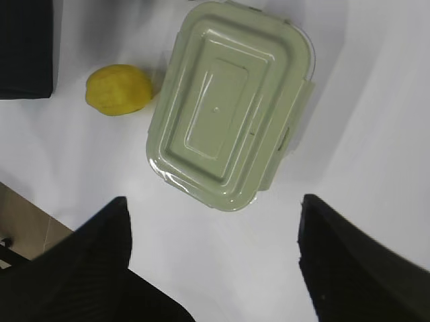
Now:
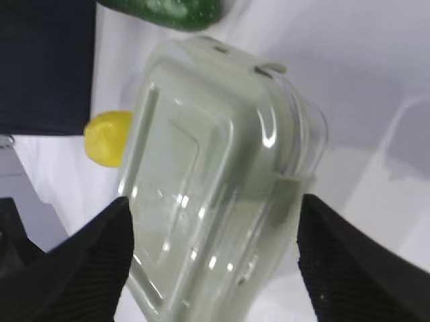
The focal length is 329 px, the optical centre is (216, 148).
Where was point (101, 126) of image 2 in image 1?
[113, 77]
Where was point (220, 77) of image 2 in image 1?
[262, 26]
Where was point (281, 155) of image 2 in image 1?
[307, 68]
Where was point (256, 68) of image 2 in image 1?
[285, 21]
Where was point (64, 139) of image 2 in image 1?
[10, 107]
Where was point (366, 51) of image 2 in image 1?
[323, 14]
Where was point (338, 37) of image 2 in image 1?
[306, 6]
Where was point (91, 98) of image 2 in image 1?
[54, 60]
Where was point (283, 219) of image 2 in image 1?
[301, 108]
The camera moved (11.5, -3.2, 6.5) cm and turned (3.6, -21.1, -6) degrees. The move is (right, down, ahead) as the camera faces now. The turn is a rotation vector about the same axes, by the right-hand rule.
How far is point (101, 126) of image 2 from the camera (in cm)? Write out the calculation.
In image 1: (113, 77)
Lens distortion: small
With the camera's turn undone = (113, 77) rotated by (-3.6, 21.1, 6) degrees = (244, 97)
Disparity in x = 244 - 101 = 143 px
Pixels from centre = 244 - 216 = 28 px
Depth = (focal length · move right - pixels from centre · move ahead) / disparity = (329 · 11.5 - 28 · 6.5) / 143 = (3783.5 - 182) / 143 = 3601.5 / 143 = 25.2 cm
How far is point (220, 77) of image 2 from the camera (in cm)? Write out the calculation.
In image 1: (262, 26)
Lens distortion: small
With the camera's turn undone = (262, 26) rotated by (-3.6, 21.1, 6) degrees = (410, 47)
Disparity in x = 410 - 220 = 190 px
Pixels from centre = 410 - 216 = 194 px
Depth = (focal length · move right - pixels from centre · move ahead) / disparity = (329 · 11.5 - 194 · 6.5) / 190 = (3783.5 - 1261) / 190 = 2522.5 / 190 = 13.3 cm
